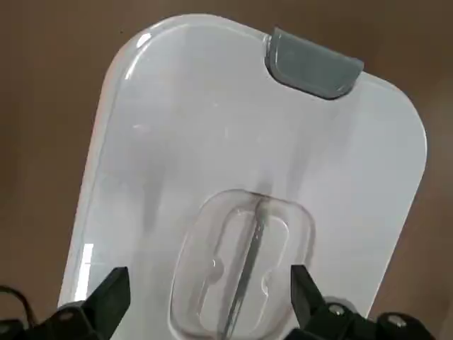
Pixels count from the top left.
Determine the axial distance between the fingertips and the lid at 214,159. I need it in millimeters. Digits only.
32

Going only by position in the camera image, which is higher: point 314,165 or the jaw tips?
Point 314,165.

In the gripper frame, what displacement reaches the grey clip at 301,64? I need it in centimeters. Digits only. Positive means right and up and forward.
[+5.5, +12.0, +3.3]

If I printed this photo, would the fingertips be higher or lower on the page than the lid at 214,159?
Lower.

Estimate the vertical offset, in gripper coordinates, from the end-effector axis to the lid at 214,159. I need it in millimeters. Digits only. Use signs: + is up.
+59

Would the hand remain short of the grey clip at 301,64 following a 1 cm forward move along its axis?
Yes.

